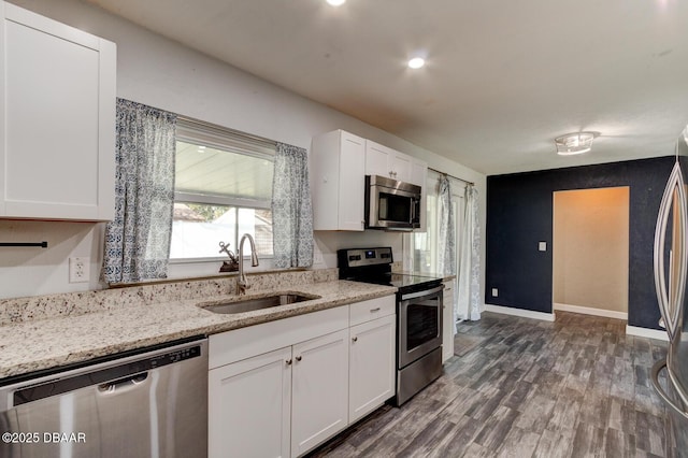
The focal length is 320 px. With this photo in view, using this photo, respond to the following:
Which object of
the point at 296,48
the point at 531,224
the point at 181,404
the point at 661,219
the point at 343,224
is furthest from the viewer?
the point at 531,224

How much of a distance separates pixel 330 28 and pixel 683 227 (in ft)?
6.41

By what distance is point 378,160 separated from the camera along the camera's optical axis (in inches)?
115

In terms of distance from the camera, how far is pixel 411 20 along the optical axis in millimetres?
1688

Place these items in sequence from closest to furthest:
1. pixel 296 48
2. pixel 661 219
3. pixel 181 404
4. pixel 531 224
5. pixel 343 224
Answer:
1. pixel 181 404
2. pixel 661 219
3. pixel 296 48
4. pixel 343 224
5. pixel 531 224

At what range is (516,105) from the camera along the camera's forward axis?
2.74 meters

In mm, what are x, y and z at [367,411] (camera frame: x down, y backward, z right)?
(1269, -2262, 161)

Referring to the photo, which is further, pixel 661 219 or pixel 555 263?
pixel 555 263

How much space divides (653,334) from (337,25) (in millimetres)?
5509

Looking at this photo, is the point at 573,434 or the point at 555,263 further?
the point at 555,263

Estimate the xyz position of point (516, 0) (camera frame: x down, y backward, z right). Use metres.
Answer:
(-1.07, -1.51, 0.80)

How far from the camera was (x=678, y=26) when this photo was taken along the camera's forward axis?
167 cm

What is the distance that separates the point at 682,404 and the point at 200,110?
2816 millimetres

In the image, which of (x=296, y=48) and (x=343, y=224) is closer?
(x=296, y=48)

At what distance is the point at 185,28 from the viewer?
5.92 ft

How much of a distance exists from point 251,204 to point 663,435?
326cm

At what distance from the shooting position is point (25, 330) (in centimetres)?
130

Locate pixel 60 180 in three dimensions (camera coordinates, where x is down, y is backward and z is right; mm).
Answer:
(-199, -1319, -1151)

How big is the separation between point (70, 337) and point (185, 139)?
4.18ft

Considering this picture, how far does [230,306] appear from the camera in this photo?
2.04m

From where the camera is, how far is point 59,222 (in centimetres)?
153

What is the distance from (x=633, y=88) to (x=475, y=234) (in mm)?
3028

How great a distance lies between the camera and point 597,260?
555 cm
